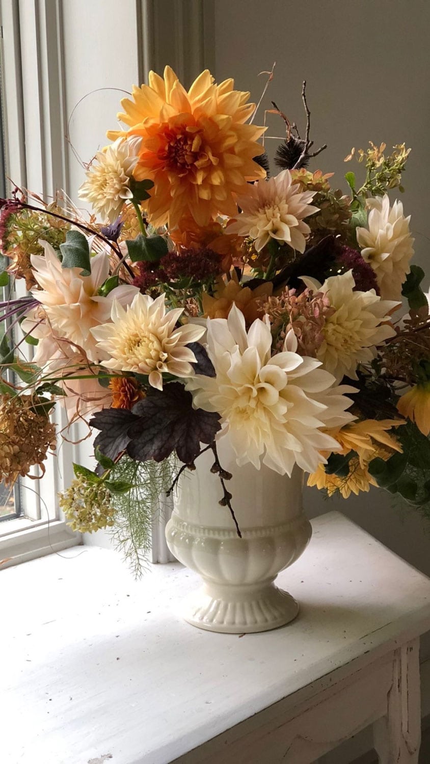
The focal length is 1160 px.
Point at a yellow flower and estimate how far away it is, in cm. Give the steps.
Position in the image: (192, 146)
Endpoints: (167, 66), (213, 218)
Size in pixels = √((213 - 167)² + (218 - 66)²) = 159 px
Physical size ≈ 15.8 cm
Distance from the camera = focal length × physical size / size in pixels = 1160 × 15.8 / 159 = 115.3 cm
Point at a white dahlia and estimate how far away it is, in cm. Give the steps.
Position in the image: (269, 397)
Endpoints: (208, 320), (321, 458)
Size in pixels = √((321 - 208)² + (458 - 320)²) = 178 px
Physical size ≈ 16.7 cm
Distance from the camera = focal length × physical size / size in pixels = 1160 × 16.7 / 178 = 108.8 cm
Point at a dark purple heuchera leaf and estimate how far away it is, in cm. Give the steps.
Position in the image: (157, 426)
Endpoints: (97, 435), (217, 420)
Size in pixels = √((217 - 97)² + (435 - 420)²) = 121 px
Physical size ≈ 11.7 cm
Distance from the camera = focal length × physical size / size in pixels = 1160 × 11.7 / 121 = 112.2 cm
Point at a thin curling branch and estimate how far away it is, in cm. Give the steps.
Position in the image: (81, 227)
Endpoints: (15, 198), (133, 273)
Size in pixels = √((133 - 15)² + (273 - 198)²) = 140 px
Physical size ≈ 14.5 cm
Distance from the camera = focal length × physical size / size in pixels = 1160 × 14.5 / 140 = 120.1 cm
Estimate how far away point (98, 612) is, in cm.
145.0
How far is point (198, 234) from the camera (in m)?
1.212
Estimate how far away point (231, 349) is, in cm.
109.4
